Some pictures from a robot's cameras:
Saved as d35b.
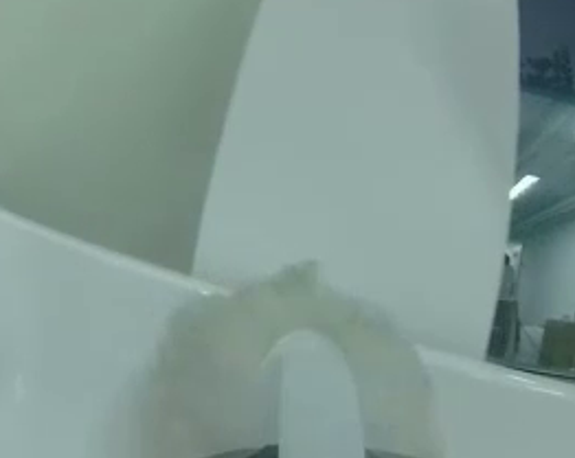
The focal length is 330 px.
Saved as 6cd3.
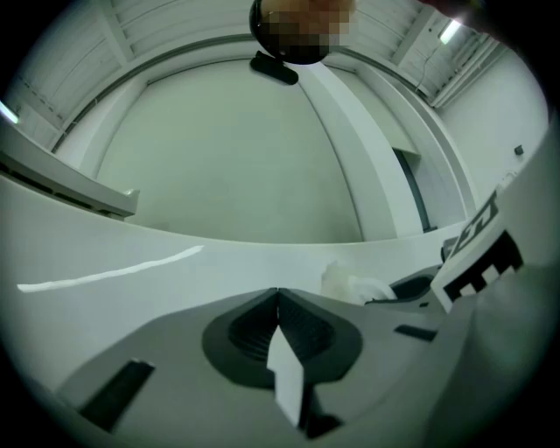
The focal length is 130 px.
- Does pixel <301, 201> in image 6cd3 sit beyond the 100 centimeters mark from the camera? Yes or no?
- no
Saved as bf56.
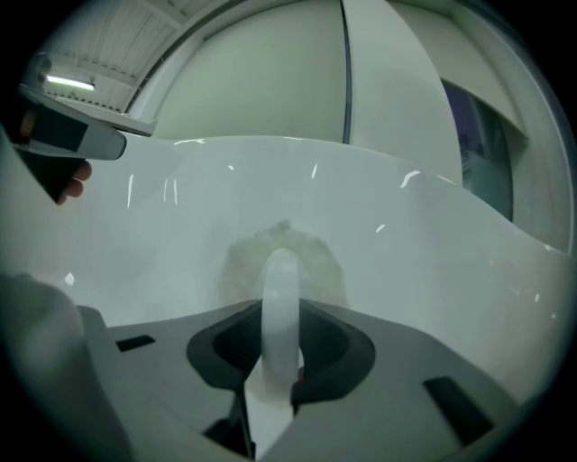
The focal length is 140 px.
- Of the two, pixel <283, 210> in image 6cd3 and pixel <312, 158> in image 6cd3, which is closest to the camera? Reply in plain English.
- It's pixel <283, 210> in image 6cd3.
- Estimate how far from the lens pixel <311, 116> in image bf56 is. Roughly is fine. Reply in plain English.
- Somewhere near 41 centimeters.
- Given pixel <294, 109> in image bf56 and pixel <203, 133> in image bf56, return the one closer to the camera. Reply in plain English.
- Going with pixel <294, 109> in image bf56.
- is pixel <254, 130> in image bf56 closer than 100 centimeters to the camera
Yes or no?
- yes
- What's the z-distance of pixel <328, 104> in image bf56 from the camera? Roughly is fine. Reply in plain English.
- It's about 39 centimeters away.
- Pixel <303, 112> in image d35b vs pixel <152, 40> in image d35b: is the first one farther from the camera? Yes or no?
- no
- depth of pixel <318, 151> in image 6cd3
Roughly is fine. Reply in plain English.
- Approximately 63 centimeters.
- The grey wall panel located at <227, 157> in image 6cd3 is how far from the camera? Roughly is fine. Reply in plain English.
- About 51 centimeters from the camera.
